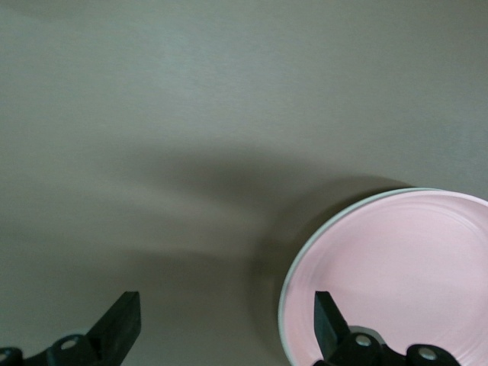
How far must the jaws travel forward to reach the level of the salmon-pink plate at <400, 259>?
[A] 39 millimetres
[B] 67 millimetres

[B]

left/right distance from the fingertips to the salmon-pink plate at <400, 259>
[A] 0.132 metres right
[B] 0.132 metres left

[A]

